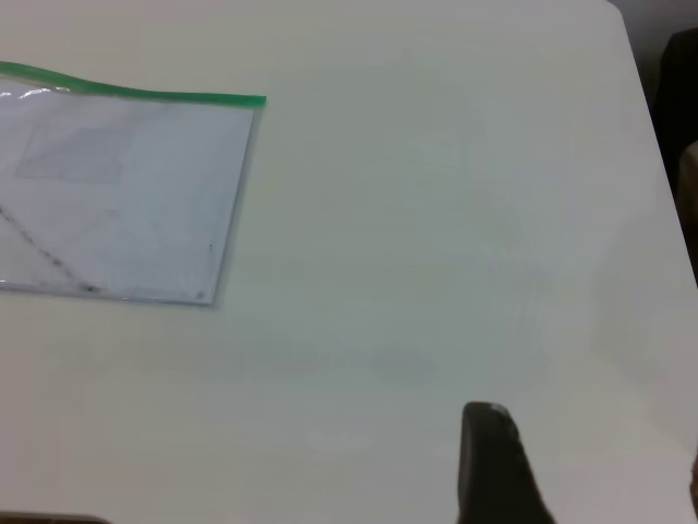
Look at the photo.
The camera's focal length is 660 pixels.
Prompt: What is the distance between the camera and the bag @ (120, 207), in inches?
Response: 22.8 in

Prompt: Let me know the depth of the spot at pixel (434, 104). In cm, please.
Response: 64.1 cm

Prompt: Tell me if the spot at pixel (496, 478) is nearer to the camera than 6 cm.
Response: no

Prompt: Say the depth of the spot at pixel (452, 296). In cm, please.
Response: 53.5 cm

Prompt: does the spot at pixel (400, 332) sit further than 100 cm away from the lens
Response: no

